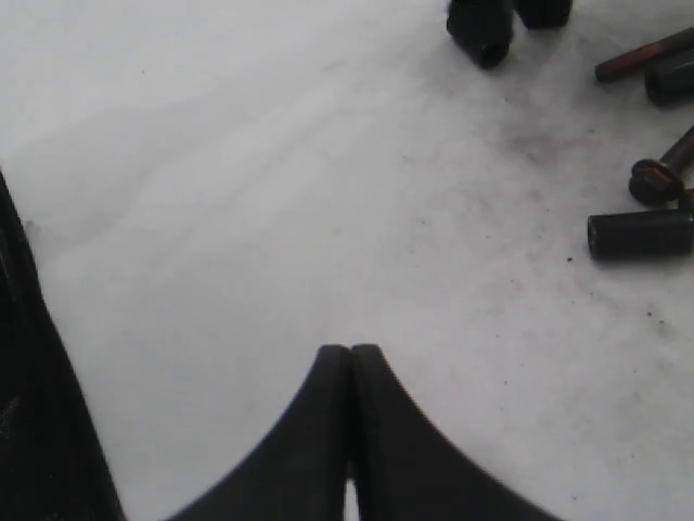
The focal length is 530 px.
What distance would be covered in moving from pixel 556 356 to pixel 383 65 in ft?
0.60

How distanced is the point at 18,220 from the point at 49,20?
0.660 feet

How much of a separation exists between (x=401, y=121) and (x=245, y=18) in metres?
0.15

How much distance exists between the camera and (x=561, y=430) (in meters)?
0.19

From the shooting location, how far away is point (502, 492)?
6.6 cm

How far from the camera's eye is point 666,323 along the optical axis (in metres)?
0.20

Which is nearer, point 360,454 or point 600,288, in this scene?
point 360,454

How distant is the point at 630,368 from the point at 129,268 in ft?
0.79

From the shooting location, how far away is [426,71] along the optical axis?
29.2 centimetres

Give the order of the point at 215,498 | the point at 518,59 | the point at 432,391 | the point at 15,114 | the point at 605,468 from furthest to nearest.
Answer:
1. the point at 15,114
2. the point at 518,59
3. the point at 432,391
4. the point at 605,468
5. the point at 215,498

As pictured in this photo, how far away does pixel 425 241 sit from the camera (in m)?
0.24

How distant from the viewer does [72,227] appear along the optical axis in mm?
312

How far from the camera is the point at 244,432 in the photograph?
22.5 cm

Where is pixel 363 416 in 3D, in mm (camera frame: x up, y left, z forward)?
(-30, -3, 88)

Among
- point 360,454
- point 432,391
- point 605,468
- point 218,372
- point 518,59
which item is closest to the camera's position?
point 360,454

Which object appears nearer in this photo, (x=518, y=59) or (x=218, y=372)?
(x=218, y=372)

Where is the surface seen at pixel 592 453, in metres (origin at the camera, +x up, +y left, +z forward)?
(-0.075, -0.085, 0.186)

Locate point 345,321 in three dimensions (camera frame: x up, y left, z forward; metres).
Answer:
(-0.038, 0.001, 0.235)

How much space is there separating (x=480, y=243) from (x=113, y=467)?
0.619 ft

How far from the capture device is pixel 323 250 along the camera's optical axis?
0.840 feet

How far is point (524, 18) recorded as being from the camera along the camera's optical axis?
0.897 feet

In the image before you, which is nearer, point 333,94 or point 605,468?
point 605,468

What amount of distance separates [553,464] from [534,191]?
4.45 inches
